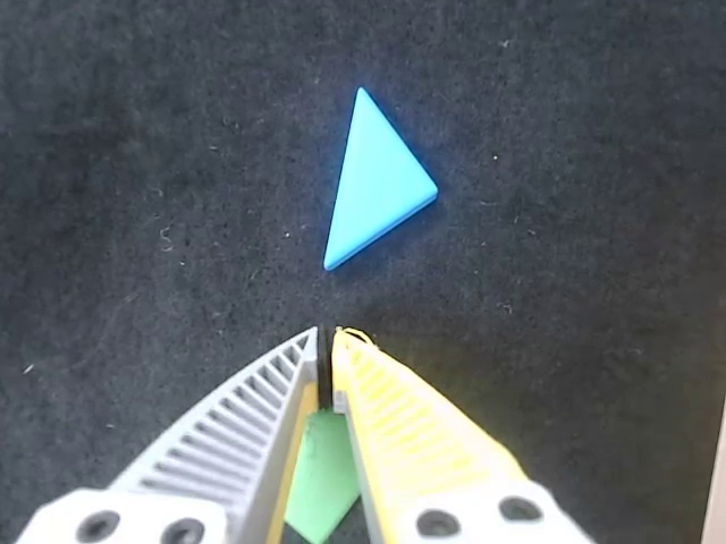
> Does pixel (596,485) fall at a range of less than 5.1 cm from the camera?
No
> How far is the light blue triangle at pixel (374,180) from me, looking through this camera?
12.6 cm
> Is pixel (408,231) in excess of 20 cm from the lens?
No
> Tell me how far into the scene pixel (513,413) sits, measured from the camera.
12.8 cm
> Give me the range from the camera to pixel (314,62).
13.9 cm
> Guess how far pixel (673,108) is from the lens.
13.0 cm
